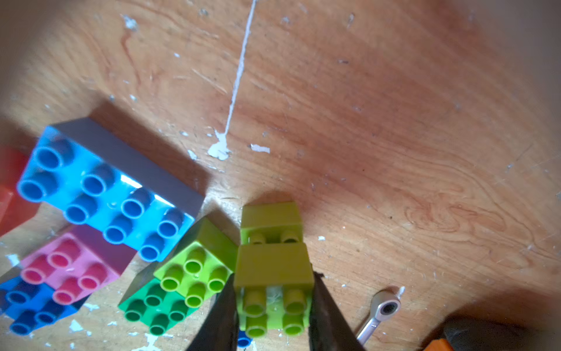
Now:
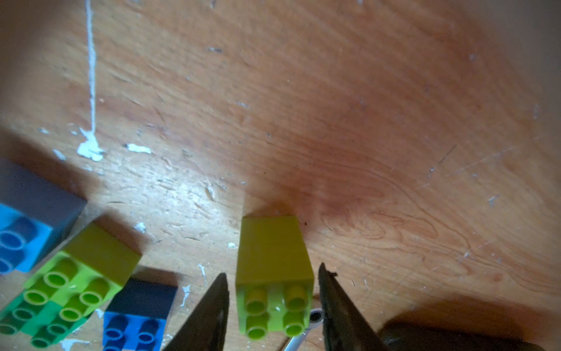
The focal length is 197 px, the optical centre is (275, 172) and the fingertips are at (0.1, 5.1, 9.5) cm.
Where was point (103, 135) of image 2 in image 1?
[233, 137]
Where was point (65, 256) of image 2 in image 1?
[198, 246]
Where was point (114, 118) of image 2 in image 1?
[246, 121]
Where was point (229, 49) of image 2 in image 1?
[354, 61]
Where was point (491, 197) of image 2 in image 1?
[558, 192]
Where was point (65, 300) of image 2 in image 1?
[187, 289]
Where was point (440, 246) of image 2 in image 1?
[506, 239]
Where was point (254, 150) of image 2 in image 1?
[359, 149]
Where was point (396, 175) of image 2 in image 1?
[476, 171]
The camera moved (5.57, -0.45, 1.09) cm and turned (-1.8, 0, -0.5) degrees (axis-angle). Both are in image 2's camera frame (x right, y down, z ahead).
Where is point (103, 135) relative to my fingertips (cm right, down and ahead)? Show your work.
Match in image 1: (233, 137)
Lens distortion: small
Corrected for the turn = (233, 137) rotated by (1.8, 0, 0.5) degrees = (233, 130)
Disparity in x = 233 - 103 = 130 px
Pixels from centre = 233 - 275 = -42 px
Depth = (focal length · move right - pixels from centre · move ahead) / disparity = (197 · 5.57 - (-42) · 1.09) / 130 = (1097.29 - (-45.78)) / 130 = 1143.07 / 130 = 8.8 cm
Right of the camera ≈ -7.7 cm
Down from the camera ≈ -1.5 cm
From the fingertips = (right, down, depth) - fingertips = (-7.7, -1.5, 8.8) - (0.1, 5.1, 9.5) = (-7.8, -6.6, -0.7) cm
Between the fingers? no
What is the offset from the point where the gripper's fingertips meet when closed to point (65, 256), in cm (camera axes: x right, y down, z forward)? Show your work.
Match in image 1: (198, 246)
Lens distortion: small
Corrected for the turn = (198, 246) rotated by (1.8, 0, 0.5) degrees = (198, 238)
Disparity in x = 198 - 65 = 133 px
Pixels from centre = 198 - 275 = -77 px
Depth = (focal length · move right - pixels from centre · move ahead) / disparity = (197 · 5.57 - (-77) · 1.09) / 133 = (1097.29 - (-83.93)) / 133 = 1181.22 / 133 = 8.9 cm
Right of the camera ≈ -9.5 cm
Down from the camera ≈ 3.6 cm
From the fingertips = (right, down, depth) - fingertips = (-9.5, 3.6, 8.9) - (0.1, 5.1, 9.5) = (-9.6, -1.5, -0.6) cm
Between the fingers? no
